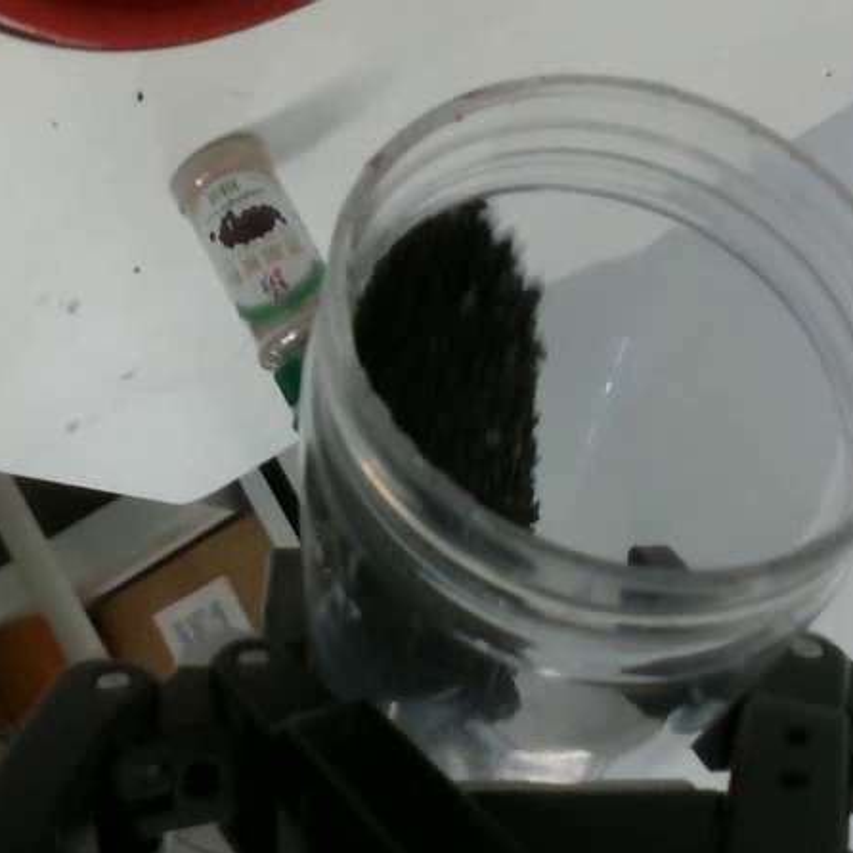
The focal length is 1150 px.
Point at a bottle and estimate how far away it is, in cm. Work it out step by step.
Location: (259, 247)
Edge pixels: (227, 286), (312, 242)
Size in pixels = √((312 − 227)² + (286 − 242)²) = 96 px
True size ≈ 3.3 cm
Depth = focal length × true size ÷ size in pixels = 1150 × 3.3 ÷ 96 = 39.5 cm
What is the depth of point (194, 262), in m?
0.48
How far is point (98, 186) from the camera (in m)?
0.39
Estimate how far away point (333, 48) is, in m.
0.39
